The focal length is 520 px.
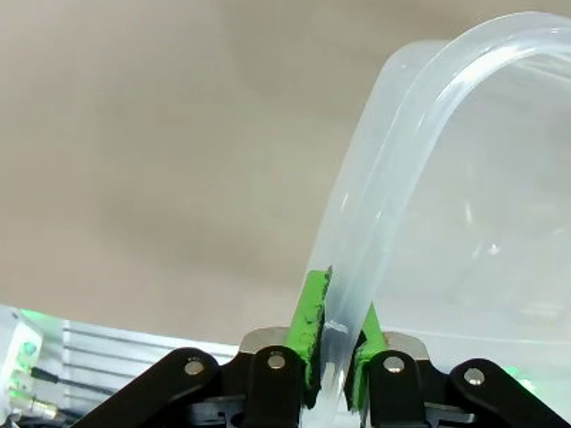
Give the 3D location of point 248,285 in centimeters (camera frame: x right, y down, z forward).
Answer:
(-2.9, 5.5, 39.7)

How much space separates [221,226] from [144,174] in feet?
0.220

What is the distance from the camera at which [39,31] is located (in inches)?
11.40

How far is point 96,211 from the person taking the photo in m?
0.353

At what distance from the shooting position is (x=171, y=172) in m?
0.346

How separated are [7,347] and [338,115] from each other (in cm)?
43.7

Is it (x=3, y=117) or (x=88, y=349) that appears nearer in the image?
(x=3, y=117)

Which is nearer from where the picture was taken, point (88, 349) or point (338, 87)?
point (338, 87)

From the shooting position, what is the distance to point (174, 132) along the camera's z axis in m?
0.334

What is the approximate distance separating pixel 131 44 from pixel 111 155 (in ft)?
0.252

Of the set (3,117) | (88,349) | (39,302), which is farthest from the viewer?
(88,349)

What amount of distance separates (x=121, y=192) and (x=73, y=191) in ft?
0.116

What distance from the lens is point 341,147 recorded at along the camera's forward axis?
0.353 m

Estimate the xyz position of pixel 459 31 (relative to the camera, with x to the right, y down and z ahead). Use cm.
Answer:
(11.8, -12.3, 32.3)

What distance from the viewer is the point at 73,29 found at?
0.960ft

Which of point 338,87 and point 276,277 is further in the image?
point 276,277

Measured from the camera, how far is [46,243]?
0.359 metres

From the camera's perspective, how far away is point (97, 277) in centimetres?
37.8

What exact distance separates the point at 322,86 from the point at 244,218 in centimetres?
10.9

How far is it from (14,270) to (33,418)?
37.9 cm

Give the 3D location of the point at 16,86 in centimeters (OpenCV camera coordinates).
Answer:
(-17.9, -8.2, 30.3)

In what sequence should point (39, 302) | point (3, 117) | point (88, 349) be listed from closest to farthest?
point (3, 117) < point (39, 302) < point (88, 349)

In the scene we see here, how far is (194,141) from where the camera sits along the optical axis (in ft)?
1.109
